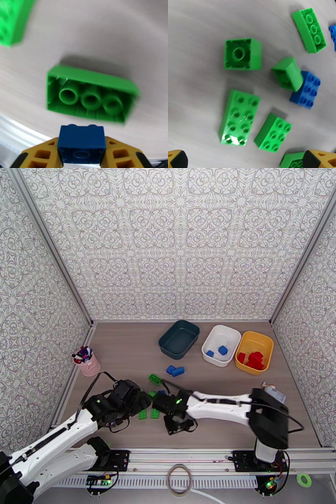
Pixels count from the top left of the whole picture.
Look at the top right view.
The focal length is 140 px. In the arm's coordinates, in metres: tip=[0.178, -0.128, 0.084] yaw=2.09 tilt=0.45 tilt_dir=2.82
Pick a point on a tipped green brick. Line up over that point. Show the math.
Tipped green brick: at (287, 74)
Spot straight below the gripper: (223, 130)
Error right in the picture ~ 0.070 m
Error up in the picture ~ 0.062 m
Picture right, in the arm's axes = (cos(yaw), sin(yaw)) = (cos(2.09), sin(2.09)) = (-0.496, 0.868)
Picture up, in the arm's axes = (-sin(yaw), cos(yaw)) = (-0.868, -0.496)
Move = error right * picture right + error up * picture up = 0.070 * (-0.496, 0.868) + 0.062 * (-0.868, -0.496) = (-0.089, 0.030) m
Target = tip + move = (0.178, -0.128) + (-0.089, 0.030) = (0.089, -0.098) m
Length of the move = sqrt((-0.089)**2 + 0.030**2) = 0.094 m
Lined up already (within 0.02 m)? 0.094 >= 0.02, so no
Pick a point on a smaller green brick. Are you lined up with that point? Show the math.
Smaller green brick: at (273, 132)
Spot straight below the gripper: (223, 130)
Error right in the picture ~ 0.063 m
Error up in the picture ~ -0.012 m
Picture right, in the arm's axes = (cos(yaw), sin(yaw)) = (cos(2.09), sin(2.09)) = (-0.496, 0.868)
Picture up, in the arm's axes = (-sin(yaw), cos(yaw)) = (-0.868, -0.496)
Move = error right * picture right + error up * picture up = 0.063 * (-0.496, 0.868) + (-0.012) * (-0.868, -0.496) = (-0.021, 0.061) m
Target = tip + move = (0.178, -0.128) + (-0.021, 0.061) = (0.157, -0.067) m
Length of the move = sqrt((-0.021)**2 + 0.061**2) = 0.065 m
Lined up (within 0.02 m)? 0.065 >= 0.02, so no
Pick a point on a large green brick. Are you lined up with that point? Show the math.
Large green brick: at (239, 117)
Spot straight below the gripper: (223, 130)
Error right in the picture ~ 0.016 m
Error up in the picture ~ 0.015 m
Picture right, in the arm's axes = (cos(yaw), sin(yaw)) = (cos(2.09), sin(2.09)) = (-0.496, 0.868)
Picture up, in the arm's axes = (-sin(yaw), cos(yaw)) = (-0.868, -0.496)
Move = error right * picture right + error up * picture up = 0.016 * (-0.496, 0.868) + 0.015 * (-0.868, -0.496) = (-0.021, 0.006) m
Target = tip + move = (0.178, -0.128) + (-0.021, 0.006) = (0.157, -0.122) m
Length of the move = sqrt((-0.021)**2 + 0.006**2) = 0.022 m
Lined up (within 0.02 m)? 0.022 >= 0.02, so no
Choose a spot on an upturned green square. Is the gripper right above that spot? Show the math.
Upturned green square: at (242, 54)
Spot straight below the gripper: (223, 130)
Error right in the picture ~ 0.022 m
Error up in the picture ~ 0.082 m
Picture right, in the arm's axes = (cos(yaw), sin(yaw)) = (cos(2.09), sin(2.09)) = (-0.496, 0.868)
Picture up, in the arm's axes = (-sin(yaw), cos(yaw)) = (-0.868, -0.496)
Move = error right * picture right + error up * picture up = 0.022 * (-0.496, 0.868) + 0.082 * (-0.868, -0.496) = (-0.082, -0.022) m
Target = tip + move = (0.178, -0.128) + (-0.082, -0.022) = (0.096, -0.150) m
Length of the move = sqrt((-0.082)**2 + (-0.022)**2) = 0.085 m
Lined up (within 0.02 m)? 0.085 >= 0.02, so no
